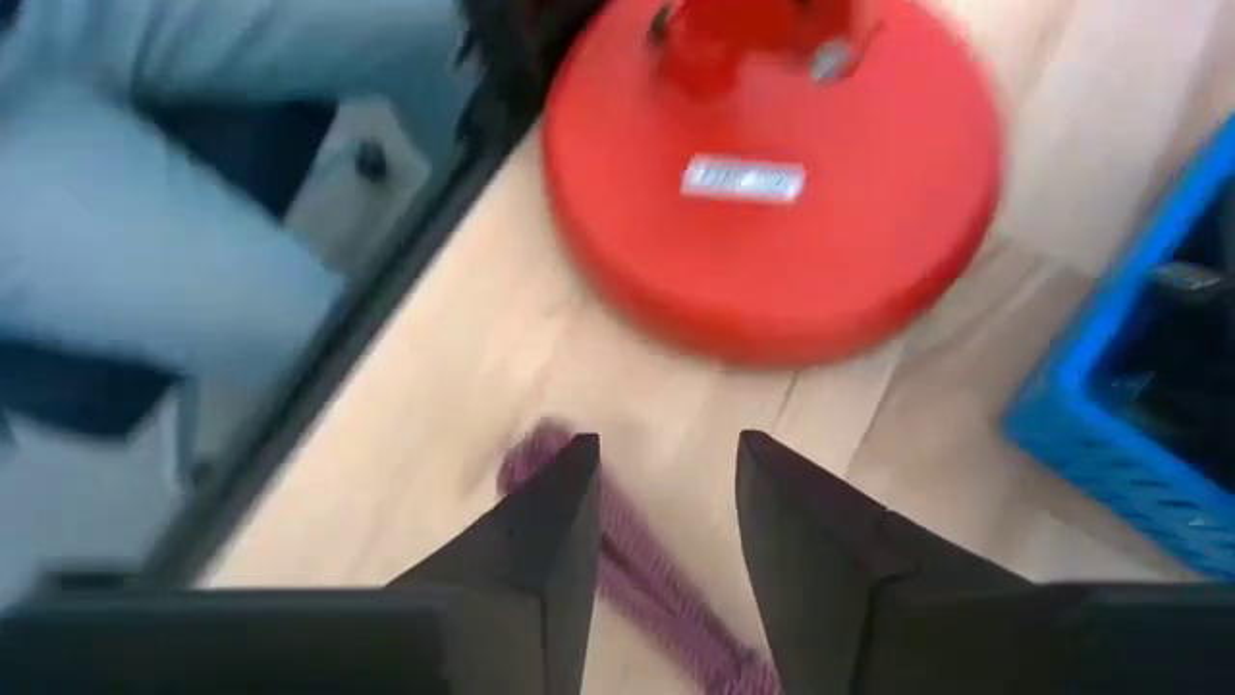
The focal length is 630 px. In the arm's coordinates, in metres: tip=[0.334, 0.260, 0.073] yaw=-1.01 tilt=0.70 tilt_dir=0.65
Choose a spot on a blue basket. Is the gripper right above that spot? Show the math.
Blue basket: at (1087, 443)
Going straight down, the gripper lands at: (667, 504)
Error right in the picture: about 0.097 m
Error up in the picture: about 0.010 m
Picture right, in the arm's axes = (cos(yaw), sin(yaw)) = (cos(-1.01), sin(-1.01)) = (0.532, -0.847)
Picture up, in the arm's axes = (-sin(yaw), cos(yaw)) = (0.847, 0.532)
Move = error right * picture right + error up * picture up = 0.097 * (0.532, -0.847) + 0.010 * (0.847, 0.532) = (0.060, -0.077) m
Target = tip + move = (0.334, 0.260) + (0.060, -0.077) = (0.394, 0.183) m
Distance to move = sqrt(0.060^2 + (-0.077)^2) = 0.098 m
Lined up (within 0.02 m)? 0.098 >= 0.02, so no
